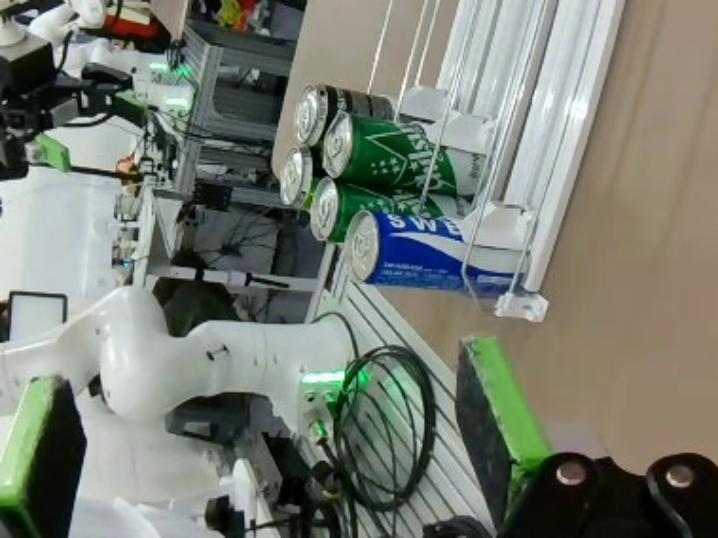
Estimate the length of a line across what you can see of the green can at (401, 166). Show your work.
True size ≈ 5.5 cm
Opposite edges: (398, 191), (409, 123)
Size in the image = sqrt((409 - 398)^2 + (191 - 123)^2) = 69 px
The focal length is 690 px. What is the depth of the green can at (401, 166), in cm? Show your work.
Depth = focal length * true size / size in the image = 690 * 5.5 / 69 = 55.0 cm
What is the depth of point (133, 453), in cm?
342.7
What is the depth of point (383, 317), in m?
1.017
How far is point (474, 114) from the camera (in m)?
0.608
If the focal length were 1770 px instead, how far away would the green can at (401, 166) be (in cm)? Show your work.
Depth = focal length * true size / size in the image = 1770 * 5.5 / 69 = 141.1 cm
